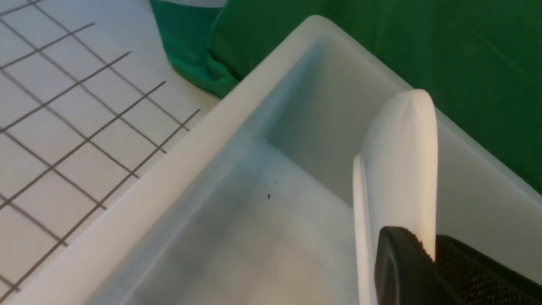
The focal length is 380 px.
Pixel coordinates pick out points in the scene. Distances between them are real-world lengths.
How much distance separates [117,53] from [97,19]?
46 millimetres

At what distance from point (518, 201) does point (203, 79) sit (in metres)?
0.324

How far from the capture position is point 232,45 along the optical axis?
1.283 ft

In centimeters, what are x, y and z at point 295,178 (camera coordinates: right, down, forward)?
(2.5, 2.4, 42.0)

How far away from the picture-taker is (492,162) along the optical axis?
1.157 ft

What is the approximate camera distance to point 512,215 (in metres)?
0.353

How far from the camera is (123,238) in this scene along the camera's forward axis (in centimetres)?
15.8

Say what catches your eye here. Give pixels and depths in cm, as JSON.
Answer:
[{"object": "green cloth", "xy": [465, 51], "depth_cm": 33.6}]

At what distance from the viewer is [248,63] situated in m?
0.395

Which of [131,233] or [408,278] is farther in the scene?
[131,233]

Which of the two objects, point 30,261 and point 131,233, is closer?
point 131,233

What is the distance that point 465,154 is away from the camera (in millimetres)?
343

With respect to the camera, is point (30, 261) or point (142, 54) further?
point (142, 54)

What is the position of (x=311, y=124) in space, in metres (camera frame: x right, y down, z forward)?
(0.038, -0.032, 0.380)

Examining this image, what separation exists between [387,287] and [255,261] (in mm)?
252

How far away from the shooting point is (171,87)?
1.327ft

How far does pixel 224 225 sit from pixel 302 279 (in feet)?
0.293

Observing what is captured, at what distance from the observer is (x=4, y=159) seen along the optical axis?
0.943 feet
